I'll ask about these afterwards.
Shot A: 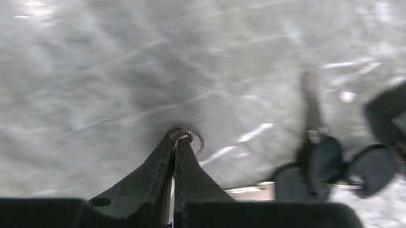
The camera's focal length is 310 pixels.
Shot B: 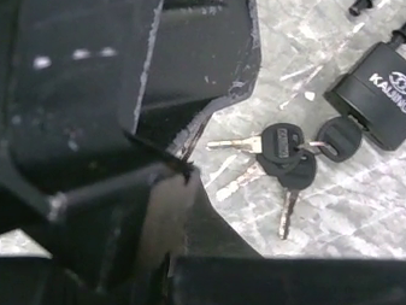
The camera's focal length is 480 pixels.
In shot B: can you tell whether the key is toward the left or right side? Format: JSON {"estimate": "right"}
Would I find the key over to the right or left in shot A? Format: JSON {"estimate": "right"}
